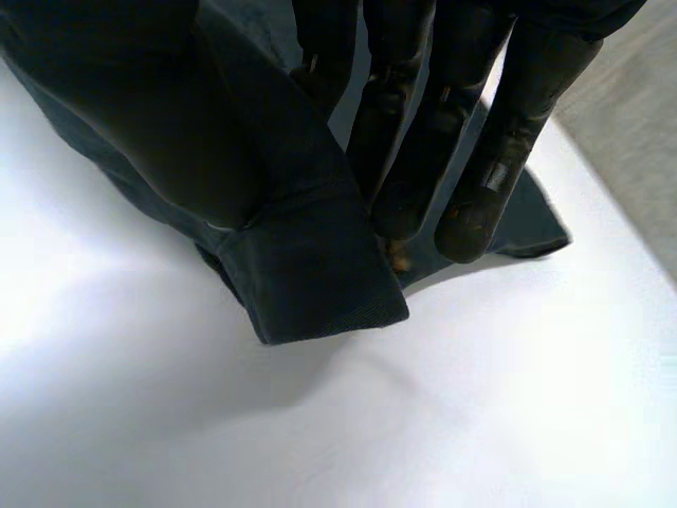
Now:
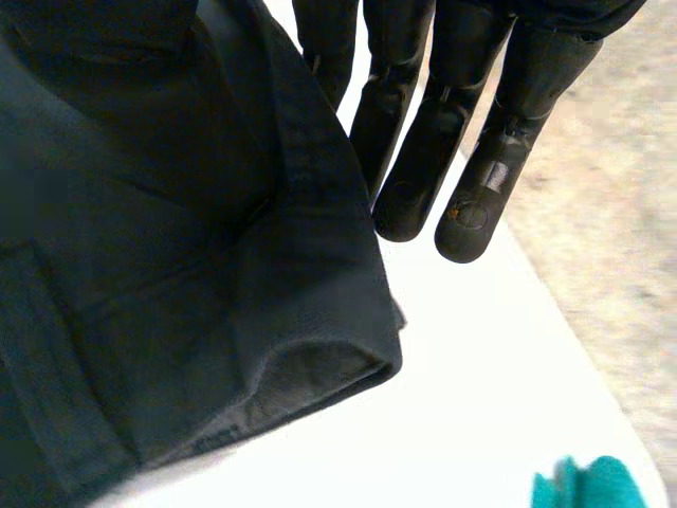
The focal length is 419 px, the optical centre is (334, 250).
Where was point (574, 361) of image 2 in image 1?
out of view
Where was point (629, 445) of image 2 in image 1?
out of view
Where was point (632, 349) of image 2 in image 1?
out of view
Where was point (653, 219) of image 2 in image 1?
out of view
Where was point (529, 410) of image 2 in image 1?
out of view
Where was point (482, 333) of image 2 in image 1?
[635, 392]
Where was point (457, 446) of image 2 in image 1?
out of view
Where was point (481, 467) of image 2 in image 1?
out of view
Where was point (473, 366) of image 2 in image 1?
[627, 433]
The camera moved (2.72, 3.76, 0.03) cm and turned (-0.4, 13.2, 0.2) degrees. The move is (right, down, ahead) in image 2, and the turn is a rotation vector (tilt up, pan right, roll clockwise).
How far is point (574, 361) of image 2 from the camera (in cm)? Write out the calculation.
Same point in image 1: out of view, so can't triangulate
Depth by eye ≈ 55.3 cm
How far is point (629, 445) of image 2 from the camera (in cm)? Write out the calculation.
Same point in image 1: out of view, so can't triangulate
Depth by eye ≈ 53.8 cm
